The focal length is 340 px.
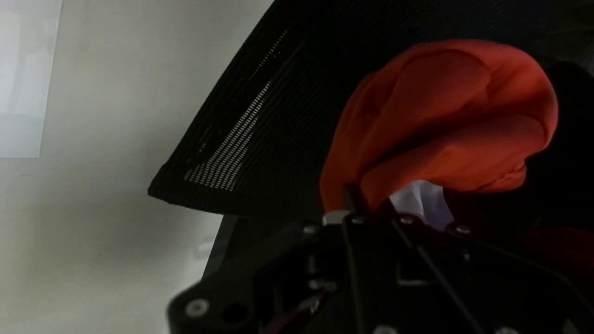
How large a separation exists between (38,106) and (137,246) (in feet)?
2.26

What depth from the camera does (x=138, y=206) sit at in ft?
4.23

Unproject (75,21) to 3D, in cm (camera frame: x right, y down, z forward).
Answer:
(-56.3, -37.0, 85.5)

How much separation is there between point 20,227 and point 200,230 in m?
0.72

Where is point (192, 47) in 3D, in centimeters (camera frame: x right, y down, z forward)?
(-35.2, -39.6, 111.5)

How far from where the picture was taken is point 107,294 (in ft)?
4.59

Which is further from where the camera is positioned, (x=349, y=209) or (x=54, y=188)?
(x=54, y=188)

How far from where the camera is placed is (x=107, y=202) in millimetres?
1183

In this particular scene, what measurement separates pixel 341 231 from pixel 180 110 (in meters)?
1.19

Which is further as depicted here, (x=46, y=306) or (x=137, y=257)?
(x=137, y=257)

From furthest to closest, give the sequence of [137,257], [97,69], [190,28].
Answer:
[137,257]
[190,28]
[97,69]

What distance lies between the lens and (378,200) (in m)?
0.15

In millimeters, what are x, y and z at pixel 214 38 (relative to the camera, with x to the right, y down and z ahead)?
(-290, -440, 1151)

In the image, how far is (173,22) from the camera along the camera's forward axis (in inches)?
40.59

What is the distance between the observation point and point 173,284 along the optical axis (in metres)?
1.69

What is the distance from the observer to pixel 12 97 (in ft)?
2.76

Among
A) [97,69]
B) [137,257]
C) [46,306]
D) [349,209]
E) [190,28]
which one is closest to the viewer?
[349,209]

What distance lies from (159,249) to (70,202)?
48.9 cm

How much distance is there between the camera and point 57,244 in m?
1.12

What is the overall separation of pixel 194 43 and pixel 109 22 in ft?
0.85

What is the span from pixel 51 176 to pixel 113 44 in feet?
1.41

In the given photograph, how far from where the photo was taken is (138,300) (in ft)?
5.12

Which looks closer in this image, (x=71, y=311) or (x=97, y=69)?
(x=97, y=69)
